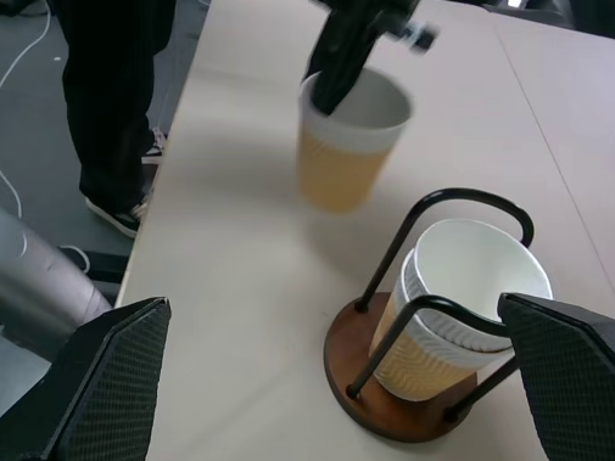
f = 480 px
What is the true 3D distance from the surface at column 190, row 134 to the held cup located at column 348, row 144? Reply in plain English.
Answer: Around 18 cm, point to point.
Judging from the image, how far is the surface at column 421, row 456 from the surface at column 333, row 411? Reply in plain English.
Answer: Roughly 6 cm.
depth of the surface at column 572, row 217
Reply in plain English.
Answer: Maybe 47 cm.
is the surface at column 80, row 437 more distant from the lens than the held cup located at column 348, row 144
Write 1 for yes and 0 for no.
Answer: 0
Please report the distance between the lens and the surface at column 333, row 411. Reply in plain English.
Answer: It's roughly 30 cm from the lens.
